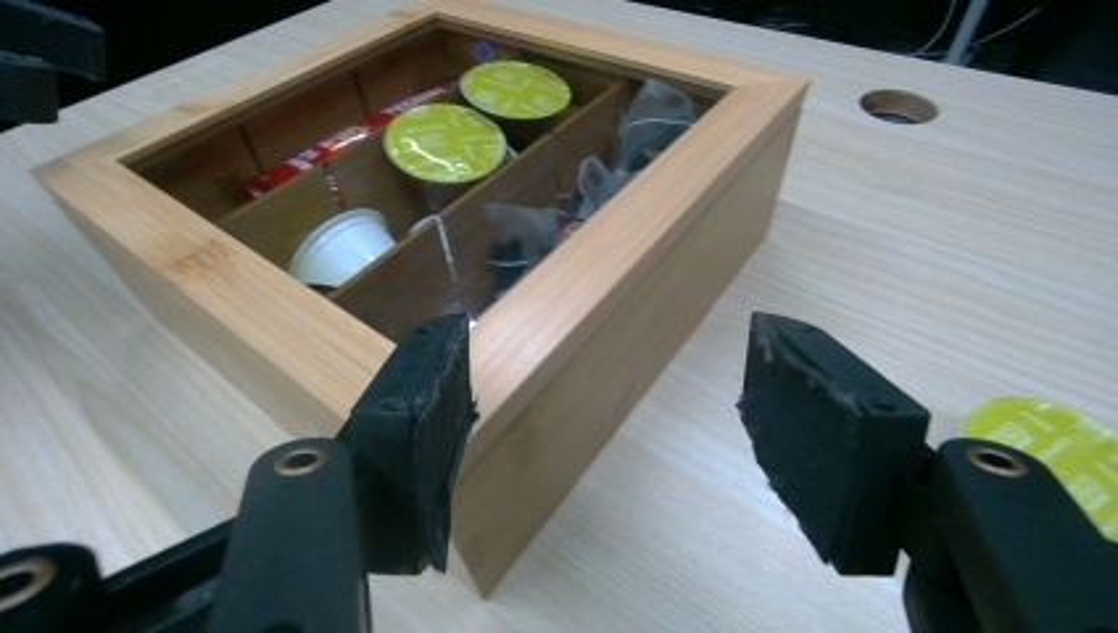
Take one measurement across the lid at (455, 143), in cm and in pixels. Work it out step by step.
Physical size ~ 5.2 cm
Endpoints: (386, 143), (504, 143)
Size in the image = 504 - 386 = 118 px
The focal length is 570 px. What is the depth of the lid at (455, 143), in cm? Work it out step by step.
Depth = focal length * physical size / size in the image = 570 * 5.2 / 118 = 25.1 cm
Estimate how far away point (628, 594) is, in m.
0.189
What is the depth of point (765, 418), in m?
0.090
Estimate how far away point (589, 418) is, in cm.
19.8
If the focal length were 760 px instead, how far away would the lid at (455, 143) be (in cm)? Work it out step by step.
Depth = focal length * physical size / size in the image = 760 * 5.2 / 118 = 33.5 cm
